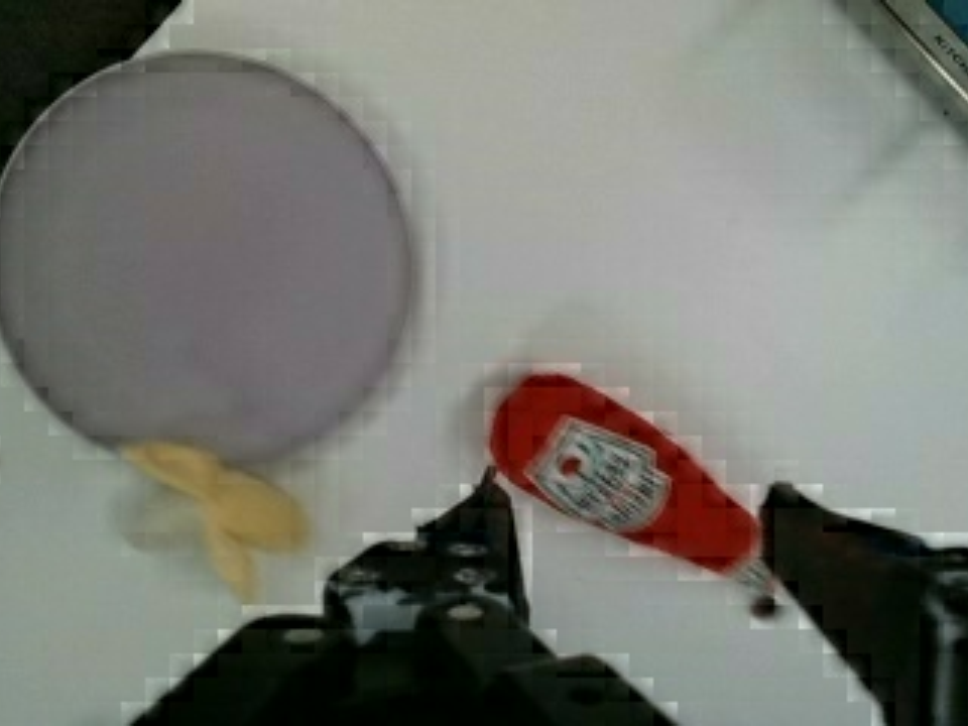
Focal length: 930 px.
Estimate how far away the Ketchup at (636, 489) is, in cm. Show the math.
Actual span ≈ 6.7 cm
Edge pixels: (615, 533), (665, 433)
Apparent span = √((665 - 615)² + (533 - 433)²) = 112 px
Depth = focal length · actual span / apparent span = 930 · 6.7 / 112 = 55.6 cm
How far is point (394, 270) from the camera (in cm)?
55.7
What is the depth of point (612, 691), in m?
0.087
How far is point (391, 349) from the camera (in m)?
0.565
